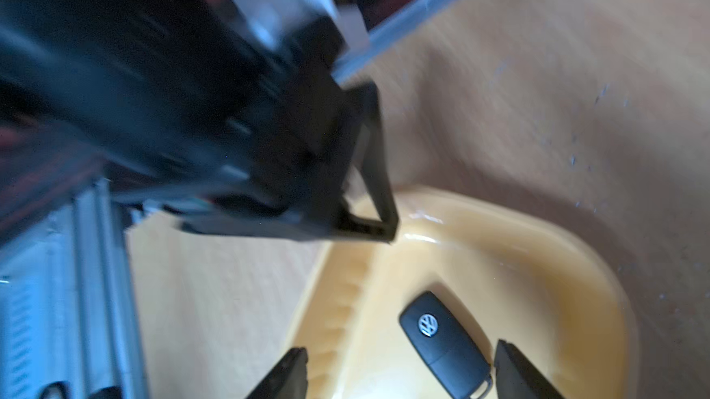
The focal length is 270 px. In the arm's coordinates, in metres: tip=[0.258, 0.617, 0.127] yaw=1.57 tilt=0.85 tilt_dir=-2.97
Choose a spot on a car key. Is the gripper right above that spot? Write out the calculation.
Car key: pixel (446, 345)
Where the gripper would land: (423, 341)
Error right in the image ≈ 0.014 m
Error up in the image ≈ -0.003 m
Image right, in the arm's axes = (cos(yaw), sin(yaw)) = (cos(1.57), sin(1.57)) = (0.001, 1.000)
Image up, in the arm's axes = (-sin(yaw), cos(yaw)) = (-1.000, 0.001)
Move = error right × image right + error up × image up = 0.014 × (0.001, 1.000) + (-0.003) × (-1.000, 0.001) = (0.003, 0.014) m
Goal = tip + move = (0.258, 0.617) + (0.003, 0.014) = (0.261, 0.631) m
Length of the move = √(0.003² + 0.014²) = 0.014 m
Lined up (within 0.02 m)? 0.014 < 0.02, so yes
